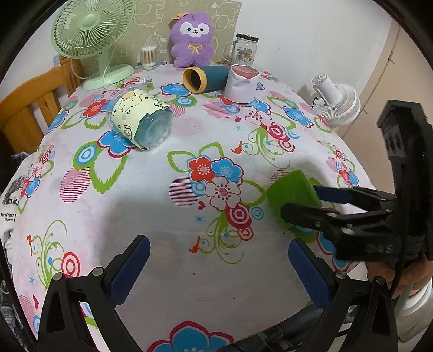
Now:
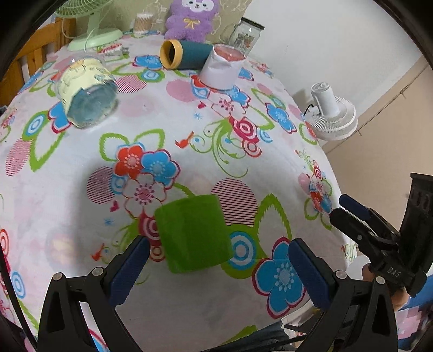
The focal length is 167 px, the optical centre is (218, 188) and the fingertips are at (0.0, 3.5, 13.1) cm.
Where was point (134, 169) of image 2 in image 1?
[207, 175]
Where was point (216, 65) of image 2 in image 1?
[239, 84]
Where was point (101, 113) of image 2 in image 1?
[161, 136]
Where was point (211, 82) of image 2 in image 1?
[237, 99]
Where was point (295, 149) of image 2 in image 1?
[317, 139]
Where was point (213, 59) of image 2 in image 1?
[234, 79]
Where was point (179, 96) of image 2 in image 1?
[217, 114]
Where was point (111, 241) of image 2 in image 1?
[206, 233]
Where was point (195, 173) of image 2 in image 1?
[255, 171]
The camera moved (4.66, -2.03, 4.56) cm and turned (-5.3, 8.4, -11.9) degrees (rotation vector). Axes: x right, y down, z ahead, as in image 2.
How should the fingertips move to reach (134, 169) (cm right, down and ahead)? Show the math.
In image 1: (207, 175)
Lens distortion: too large to triangulate
Depth ~ 14.6 cm
Right of the camera ~ -8.1 cm
Down from the camera ~ -1.9 cm
From the fingertips = (right, down, depth) - fingertips = (-8.1, -1.9, 14.6) - (0.0, 3.5, 13.1) = (-8.1, -5.4, 1.5) cm
Between the fingers? no
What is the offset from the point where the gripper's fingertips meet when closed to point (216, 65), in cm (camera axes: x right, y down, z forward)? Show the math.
In image 1: (239, 84)
Lens distortion: too large to triangulate
Depth ~ 21.2 cm
Right of the camera ~ -0.2 cm
Down from the camera ~ -19.6 cm
From the fingertips = (right, down, depth) - fingertips = (-0.2, -19.6, 21.2) - (0.0, 3.5, 13.1) = (-0.2, -23.1, 8.1) cm
Between the fingers? no
